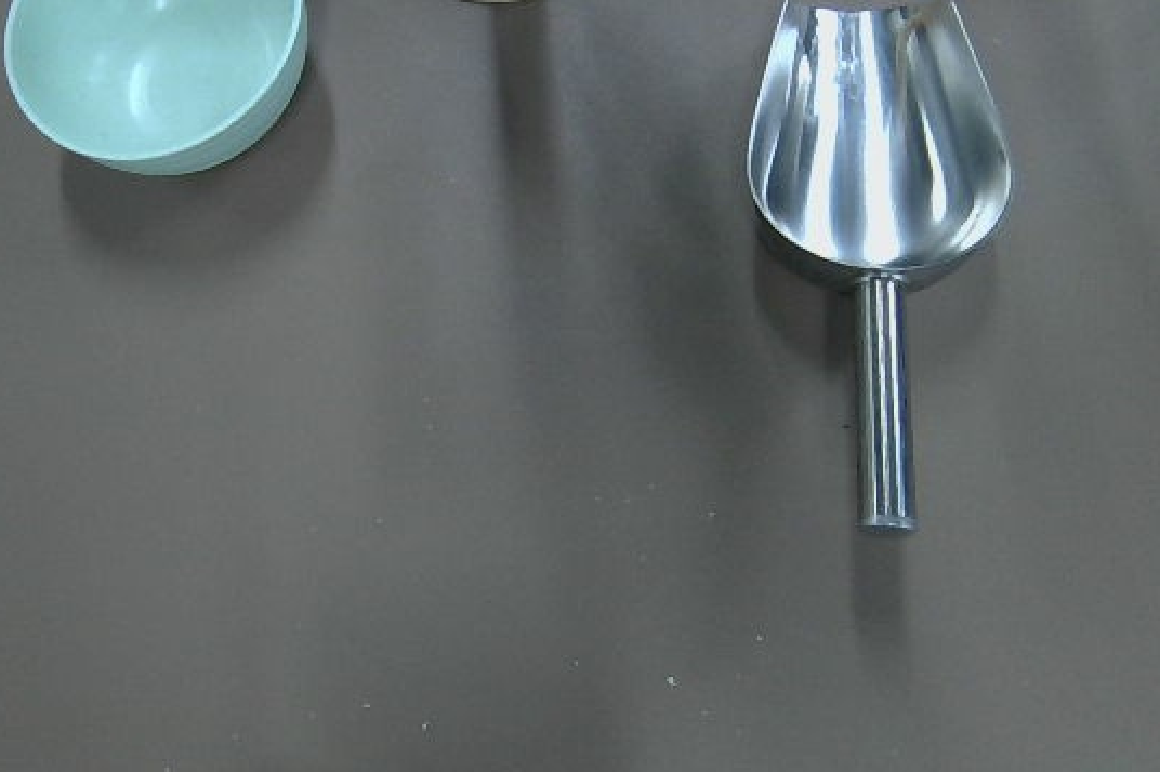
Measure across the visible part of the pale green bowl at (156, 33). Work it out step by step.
Physical size ≈ 13.6 cm
Opposite edges: (5, 31), (308, 31)
Size in pixels = 308 - 5 = 303 px
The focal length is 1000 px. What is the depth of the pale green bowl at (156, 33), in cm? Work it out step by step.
Depth = focal length * physical size / size in pixels = 1000 * 13.6 / 303 = 44.9 cm
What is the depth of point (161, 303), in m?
0.454
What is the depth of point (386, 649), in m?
0.400
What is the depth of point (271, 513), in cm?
42.1
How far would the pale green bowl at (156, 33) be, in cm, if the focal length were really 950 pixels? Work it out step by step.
Depth = focal length * physical size / size in pixels = 950 * 13.6 / 303 = 42.6 cm
